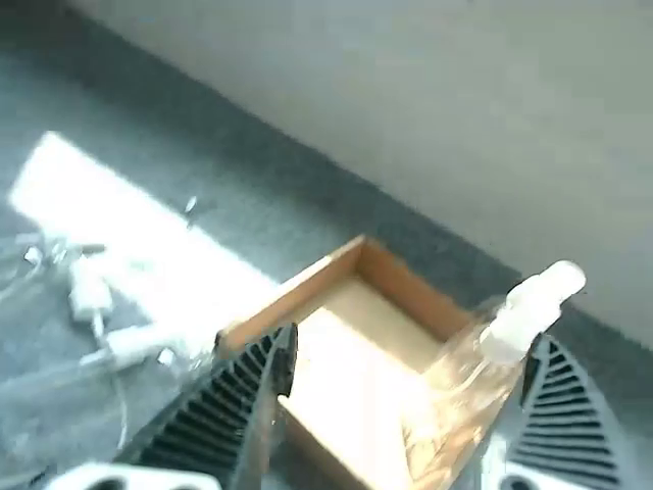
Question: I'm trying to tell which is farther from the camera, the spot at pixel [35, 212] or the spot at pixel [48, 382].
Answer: The spot at pixel [35, 212] is the farther one.

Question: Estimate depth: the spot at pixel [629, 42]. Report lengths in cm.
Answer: About 31.2 cm.

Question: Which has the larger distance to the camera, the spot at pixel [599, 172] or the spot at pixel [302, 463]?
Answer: My answer is the spot at pixel [599, 172].

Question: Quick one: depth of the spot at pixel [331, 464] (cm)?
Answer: 25.7 cm, roughly.

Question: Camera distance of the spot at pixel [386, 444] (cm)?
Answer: The depth is 29.6 cm.

